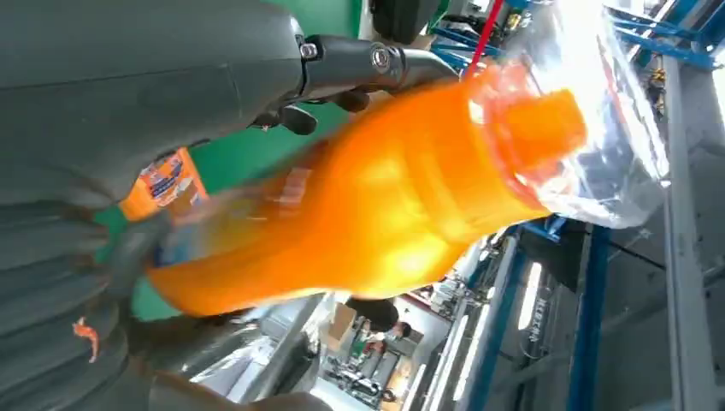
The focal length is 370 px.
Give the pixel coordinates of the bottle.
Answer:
(385,197)

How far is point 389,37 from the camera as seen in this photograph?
0.809 meters

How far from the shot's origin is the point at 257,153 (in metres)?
0.597
